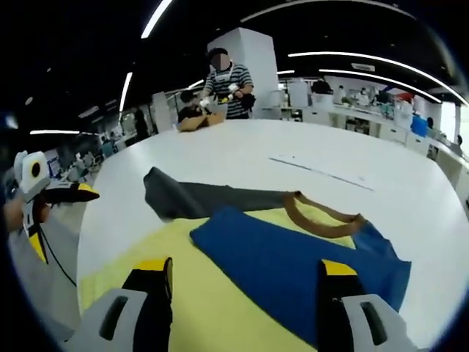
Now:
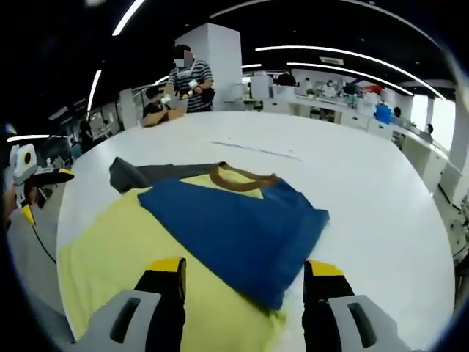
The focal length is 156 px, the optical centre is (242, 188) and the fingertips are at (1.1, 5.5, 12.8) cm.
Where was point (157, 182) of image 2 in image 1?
[216, 212]
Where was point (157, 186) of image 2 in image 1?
[217, 219]
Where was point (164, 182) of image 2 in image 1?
[226, 215]
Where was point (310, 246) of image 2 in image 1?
[398, 304]
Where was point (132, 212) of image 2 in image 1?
[181, 251]
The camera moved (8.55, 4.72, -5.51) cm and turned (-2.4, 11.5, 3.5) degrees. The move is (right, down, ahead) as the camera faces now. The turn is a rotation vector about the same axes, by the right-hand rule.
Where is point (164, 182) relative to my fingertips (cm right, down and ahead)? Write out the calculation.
Same point in image 1: (226, 215)
Lens distortion: too large to triangulate
Depth ≈ 26.8 cm
Right of the camera ≈ -14.7 cm
Down from the camera ≈ -1.0 cm
From the fingertips = (right, down, depth) - fingertips = (-14.7, -1.0, 26.8) - (1.1, 5.5, 12.8) = (-15.8, -6.5, 14.0) cm
Is that point where the fingertips would close? no
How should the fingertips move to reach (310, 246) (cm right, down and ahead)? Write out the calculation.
Same point in image 1: (398, 304)
Lens distortion: too large to triangulate
Depth ≈ 15.3 cm
Right of the camera ≈ 7.6 cm
Down from the camera ≈ 6.4 cm
From the fingertips = (right, down, depth) - fingertips = (7.6, 6.4, 15.3) - (1.1, 5.5, 12.8) = (6.5, 0.9, 2.5) cm
Is that point where the fingertips would close? no
